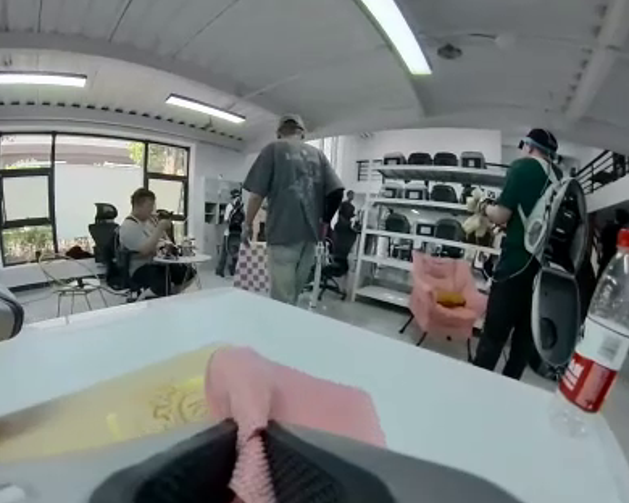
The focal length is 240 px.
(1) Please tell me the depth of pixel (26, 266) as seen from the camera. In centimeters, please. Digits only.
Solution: 207.0
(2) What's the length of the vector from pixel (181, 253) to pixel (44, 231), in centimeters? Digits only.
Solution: 317.6
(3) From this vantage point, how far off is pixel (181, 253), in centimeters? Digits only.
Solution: 190.7
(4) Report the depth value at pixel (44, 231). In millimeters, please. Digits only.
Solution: 2450
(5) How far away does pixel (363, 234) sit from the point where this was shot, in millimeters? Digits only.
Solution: 3472
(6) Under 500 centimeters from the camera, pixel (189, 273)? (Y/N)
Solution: Y.
